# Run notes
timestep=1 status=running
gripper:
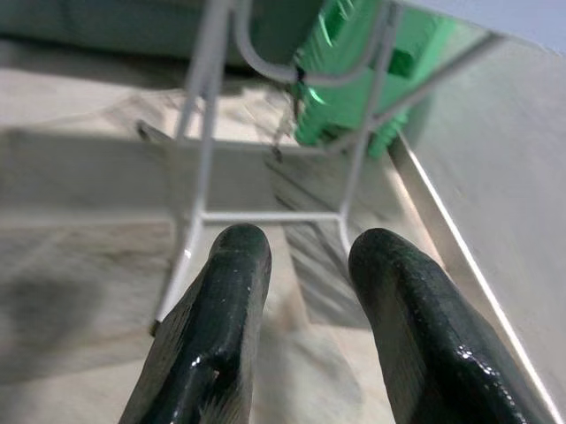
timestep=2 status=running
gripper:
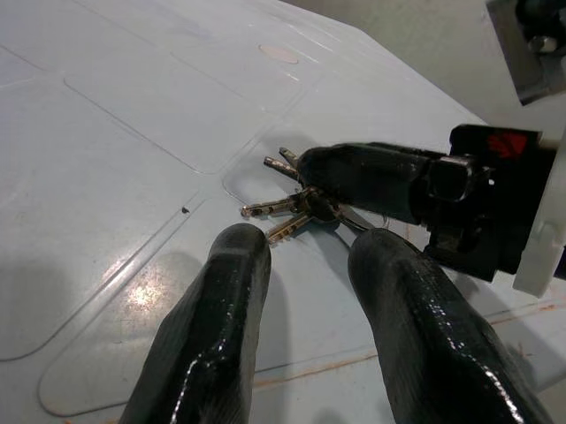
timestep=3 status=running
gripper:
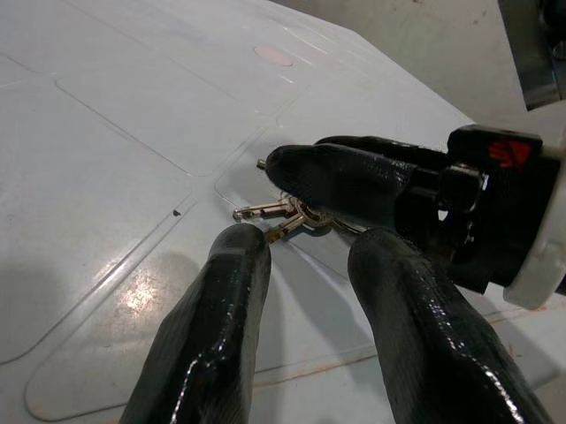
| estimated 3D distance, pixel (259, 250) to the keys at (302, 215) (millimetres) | 87 |
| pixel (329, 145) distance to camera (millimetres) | 150 |
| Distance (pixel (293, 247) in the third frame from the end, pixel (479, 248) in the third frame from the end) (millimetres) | 532 |
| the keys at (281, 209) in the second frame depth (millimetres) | 177 |
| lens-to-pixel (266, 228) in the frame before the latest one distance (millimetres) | 165 |
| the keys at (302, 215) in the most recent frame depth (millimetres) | 178 |
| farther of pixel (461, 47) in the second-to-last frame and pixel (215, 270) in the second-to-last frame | pixel (461, 47) in the second-to-last frame |
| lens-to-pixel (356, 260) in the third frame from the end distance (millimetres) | 100 |
